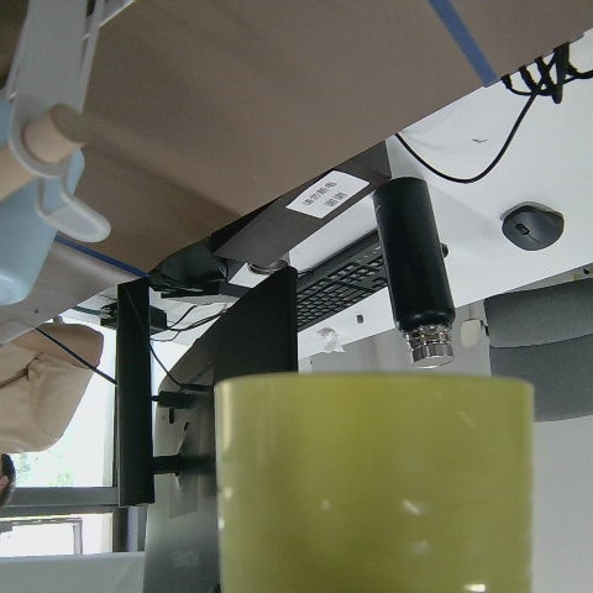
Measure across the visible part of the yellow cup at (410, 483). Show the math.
Actual size ≈ 6.5 cm
Edges: (219, 483), (531, 483)
Size in the image = 531 - 219 = 312 px
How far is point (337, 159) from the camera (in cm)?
47.9
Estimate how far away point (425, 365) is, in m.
0.645
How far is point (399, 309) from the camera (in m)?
0.651
